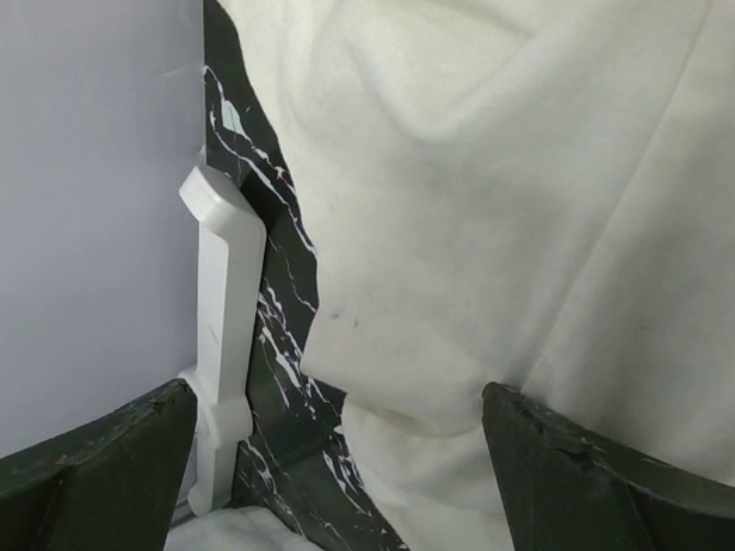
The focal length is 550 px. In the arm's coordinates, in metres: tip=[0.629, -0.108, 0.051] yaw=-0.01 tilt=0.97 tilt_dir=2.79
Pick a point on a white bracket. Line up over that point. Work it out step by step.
White bracket: at (225, 304)
Going straight down, the gripper lands at: (416, 360)
Offset right in the picture ≈ -0.123 m
Offset up in the picture ≈ -0.039 m (as if seen from straight overhead; perspective puts the point's pixel above the landing spot)
Picture right, in the arm's axes = (cos(yaw), sin(yaw)) = (cos(-0.01), sin(-0.01)) = (1.000, -0.010)
Picture up, in the arm's axes = (-sin(yaw), cos(yaw)) = (0.010, 1.000)
Move = offset right × picture right + offset up × picture up = -0.123 × (1.000, -0.010) + (-0.039) × (0.010, 1.000) = (-0.123, -0.038) m
New position = tip + move = (0.629, -0.108) + (-0.123, -0.038) = (0.506, -0.146) m
Distance to move = √((-0.123)² + (-0.038)²) = 0.129 m
Already lined up (within 0.02 m)? 0.129 ≥ 0.02, so no
